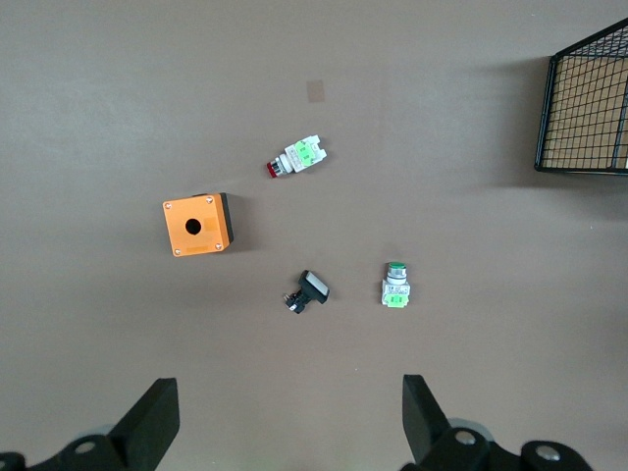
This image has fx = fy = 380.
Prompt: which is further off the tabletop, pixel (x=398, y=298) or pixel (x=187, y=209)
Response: pixel (x=187, y=209)

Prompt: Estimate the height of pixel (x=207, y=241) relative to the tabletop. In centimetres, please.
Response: about 6.1cm

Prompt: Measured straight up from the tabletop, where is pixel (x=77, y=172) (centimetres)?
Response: about 0.0cm

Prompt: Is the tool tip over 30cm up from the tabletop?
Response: yes

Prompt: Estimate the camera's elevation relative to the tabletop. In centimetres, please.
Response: about 56.8cm

